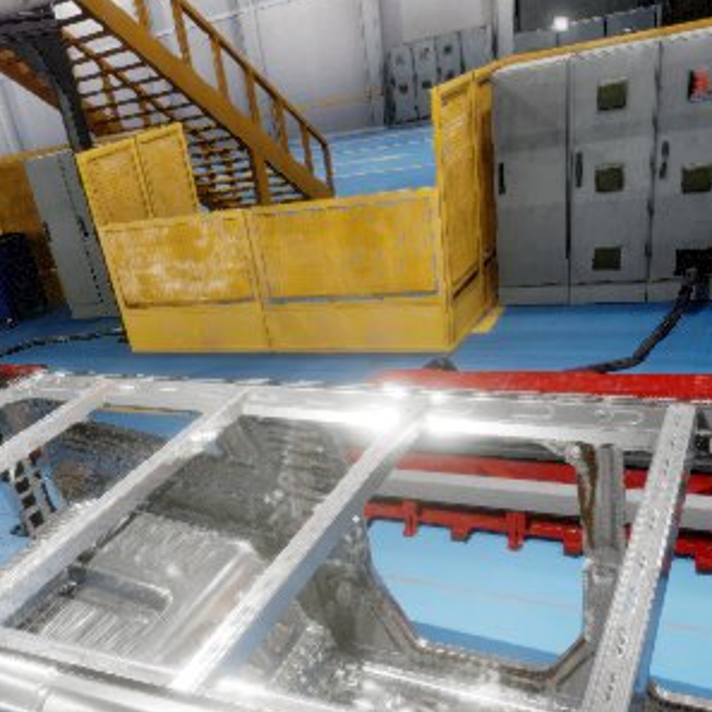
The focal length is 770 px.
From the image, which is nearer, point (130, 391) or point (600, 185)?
point (130, 391)

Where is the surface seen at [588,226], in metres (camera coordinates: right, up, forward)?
(2.15, 1.12, 8.07)

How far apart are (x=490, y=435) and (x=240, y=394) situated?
32.7 inches

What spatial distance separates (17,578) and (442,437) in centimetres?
406

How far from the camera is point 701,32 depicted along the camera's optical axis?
7376 millimetres

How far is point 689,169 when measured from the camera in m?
7.57

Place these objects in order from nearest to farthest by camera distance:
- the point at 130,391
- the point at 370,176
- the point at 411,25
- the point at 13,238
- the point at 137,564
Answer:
the point at 130,391
the point at 137,564
the point at 13,238
the point at 370,176
the point at 411,25

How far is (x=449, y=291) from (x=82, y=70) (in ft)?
88.2

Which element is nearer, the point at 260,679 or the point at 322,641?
the point at 260,679

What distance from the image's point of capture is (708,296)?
7901 millimetres

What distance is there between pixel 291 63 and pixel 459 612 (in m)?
25.2

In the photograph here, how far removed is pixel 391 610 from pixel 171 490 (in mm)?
1068

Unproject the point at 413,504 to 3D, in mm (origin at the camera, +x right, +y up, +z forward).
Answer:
(351, -953, 4807)

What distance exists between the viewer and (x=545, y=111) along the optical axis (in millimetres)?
7871

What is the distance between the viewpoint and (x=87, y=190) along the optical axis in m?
8.73

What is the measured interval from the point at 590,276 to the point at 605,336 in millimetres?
960

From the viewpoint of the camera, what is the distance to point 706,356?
6750 mm

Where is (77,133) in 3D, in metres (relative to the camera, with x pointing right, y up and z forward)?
(-3.16, 2.43, 8.92)

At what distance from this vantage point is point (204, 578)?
289cm

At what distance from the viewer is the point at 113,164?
360 inches

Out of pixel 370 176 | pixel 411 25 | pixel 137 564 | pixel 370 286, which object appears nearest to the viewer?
pixel 137 564

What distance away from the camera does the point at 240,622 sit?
1403 mm

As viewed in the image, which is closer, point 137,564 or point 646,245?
point 137,564
